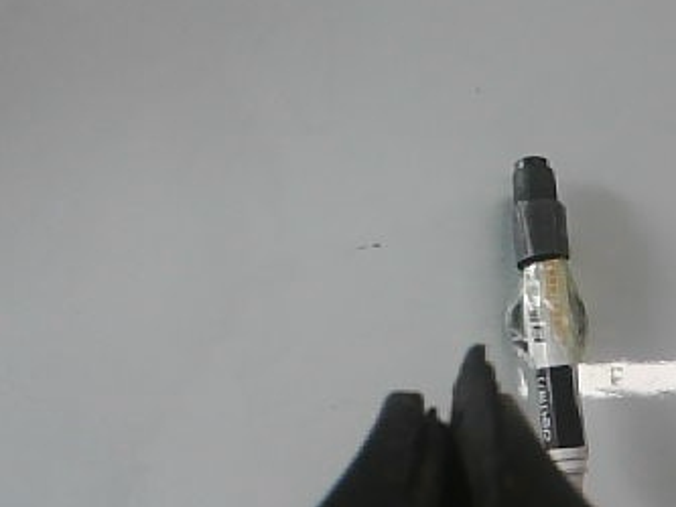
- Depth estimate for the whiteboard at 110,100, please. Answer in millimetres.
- The estimated depth of the whiteboard at 110,100 from the camera is 404 millimeters.
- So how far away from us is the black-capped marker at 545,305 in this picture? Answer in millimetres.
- The black-capped marker at 545,305 has a depth from the camera of 346 millimeters.
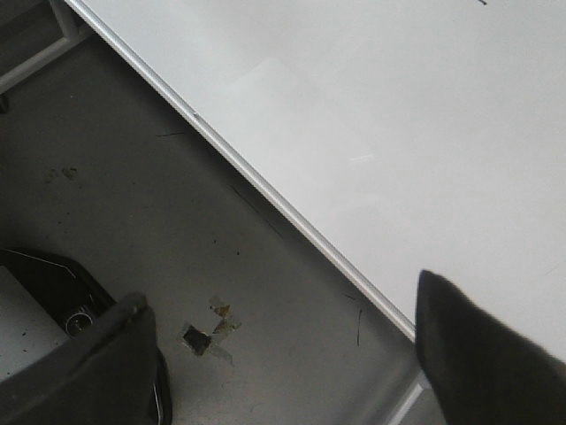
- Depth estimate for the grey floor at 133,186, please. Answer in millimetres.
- The estimated depth of the grey floor at 133,186 from the camera is 1120 millimeters.
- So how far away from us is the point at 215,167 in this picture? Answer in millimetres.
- The point at 215,167 has a depth from the camera of 1172 millimeters.
